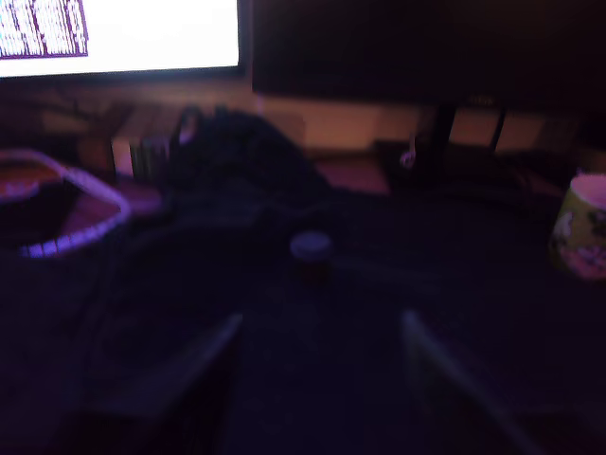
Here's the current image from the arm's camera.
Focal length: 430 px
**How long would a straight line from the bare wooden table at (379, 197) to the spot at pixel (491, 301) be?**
no bare wooden table visible

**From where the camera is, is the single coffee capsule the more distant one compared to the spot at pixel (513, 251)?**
no

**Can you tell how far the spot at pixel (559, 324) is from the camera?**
35.2 centimeters

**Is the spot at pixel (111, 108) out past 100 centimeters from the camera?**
no

